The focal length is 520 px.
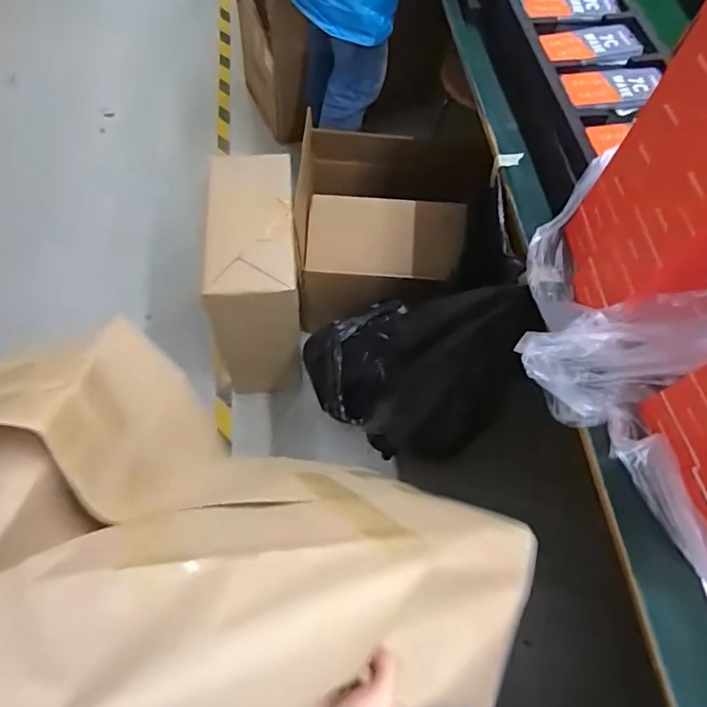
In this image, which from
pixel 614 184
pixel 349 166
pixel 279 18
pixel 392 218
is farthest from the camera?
pixel 279 18

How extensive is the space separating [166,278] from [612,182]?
73.51 inches

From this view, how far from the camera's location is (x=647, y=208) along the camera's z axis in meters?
0.580

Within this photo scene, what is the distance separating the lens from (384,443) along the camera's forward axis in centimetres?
128.6

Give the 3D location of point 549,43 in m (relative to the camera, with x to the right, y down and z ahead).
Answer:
(0.329, -0.529, 0.879)

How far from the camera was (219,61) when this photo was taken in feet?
6.762

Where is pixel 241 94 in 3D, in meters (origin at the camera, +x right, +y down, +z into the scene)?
(-0.450, -1.031, 2.006)

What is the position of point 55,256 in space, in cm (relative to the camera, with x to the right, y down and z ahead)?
(-122.5, -40.3, 206.3)

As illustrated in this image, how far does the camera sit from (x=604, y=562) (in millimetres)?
1441

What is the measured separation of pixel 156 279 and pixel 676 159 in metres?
1.998

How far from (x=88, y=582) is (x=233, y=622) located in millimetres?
105

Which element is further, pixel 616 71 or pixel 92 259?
pixel 92 259

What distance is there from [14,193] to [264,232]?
160.7cm

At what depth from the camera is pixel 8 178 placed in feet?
6.664

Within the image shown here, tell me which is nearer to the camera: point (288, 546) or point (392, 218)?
point (288, 546)

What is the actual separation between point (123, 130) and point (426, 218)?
165.8 centimetres

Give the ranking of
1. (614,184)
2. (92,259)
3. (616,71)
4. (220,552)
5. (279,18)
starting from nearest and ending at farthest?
(220,552) < (614,184) < (616,71) < (279,18) < (92,259)

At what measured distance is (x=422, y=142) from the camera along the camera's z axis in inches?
52.79

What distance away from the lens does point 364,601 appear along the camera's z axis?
1.385ft

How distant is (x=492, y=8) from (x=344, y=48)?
48.5cm

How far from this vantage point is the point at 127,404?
558 mm

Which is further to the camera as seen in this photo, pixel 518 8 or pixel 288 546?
pixel 518 8

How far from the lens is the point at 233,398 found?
1.381 m
